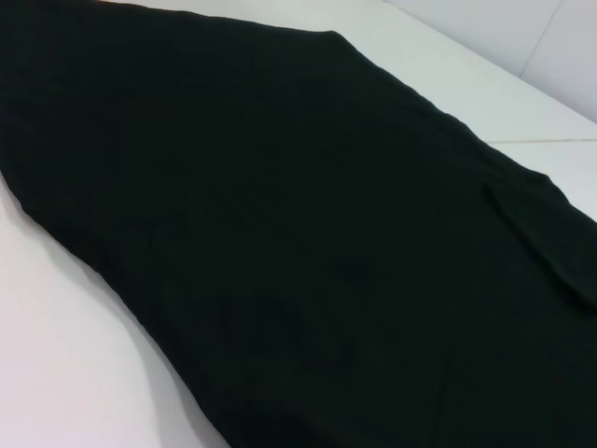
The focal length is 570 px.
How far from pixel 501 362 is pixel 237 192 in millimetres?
203

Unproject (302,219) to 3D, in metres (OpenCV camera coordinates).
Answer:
(0.007, -0.005, 0.399)

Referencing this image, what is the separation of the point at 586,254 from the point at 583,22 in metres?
0.601

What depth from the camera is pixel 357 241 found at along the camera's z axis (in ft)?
1.311

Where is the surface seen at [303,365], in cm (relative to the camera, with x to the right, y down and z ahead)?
(0.6, 6.9, 28.4)

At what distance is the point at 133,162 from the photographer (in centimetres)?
38.9

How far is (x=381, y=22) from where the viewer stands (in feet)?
3.323

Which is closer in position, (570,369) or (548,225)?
(570,369)

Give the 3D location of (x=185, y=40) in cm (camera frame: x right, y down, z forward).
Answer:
(-11.5, -20.0, 61.3)

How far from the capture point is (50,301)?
27.1cm

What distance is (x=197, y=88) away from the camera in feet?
1.719

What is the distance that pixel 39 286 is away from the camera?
0.907ft

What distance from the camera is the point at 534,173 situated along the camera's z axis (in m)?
0.601

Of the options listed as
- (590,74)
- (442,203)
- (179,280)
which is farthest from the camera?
(590,74)

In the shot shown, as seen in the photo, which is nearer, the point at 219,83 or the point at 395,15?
the point at 219,83

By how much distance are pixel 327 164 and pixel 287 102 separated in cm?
11.6

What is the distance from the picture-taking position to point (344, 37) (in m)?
0.846

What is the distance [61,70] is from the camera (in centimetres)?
46.2

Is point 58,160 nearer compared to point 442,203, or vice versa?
point 58,160

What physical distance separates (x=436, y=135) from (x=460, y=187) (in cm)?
10.9

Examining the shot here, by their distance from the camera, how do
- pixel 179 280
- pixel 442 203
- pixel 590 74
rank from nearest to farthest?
pixel 179 280
pixel 442 203
pixel 590 74

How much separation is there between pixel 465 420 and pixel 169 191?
0.736 ft

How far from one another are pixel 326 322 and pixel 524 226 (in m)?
0.262
